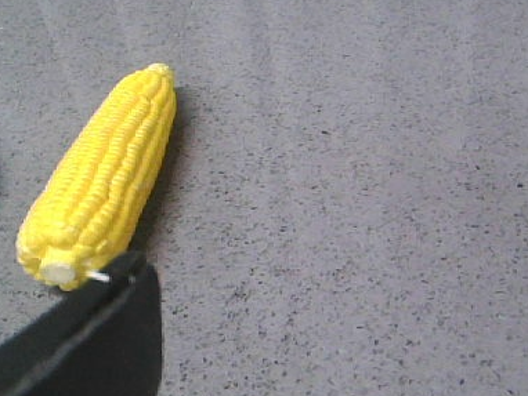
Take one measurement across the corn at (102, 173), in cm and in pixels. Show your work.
Physical size ≈ 4.8 cm
Edge pixels: (68, 151), (145, 200)
Size in the image = √((145 - 68)² + (200 - 151)²) = 91 px
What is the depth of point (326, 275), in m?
0.341
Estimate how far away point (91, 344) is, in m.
0.089
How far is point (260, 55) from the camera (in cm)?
52.1
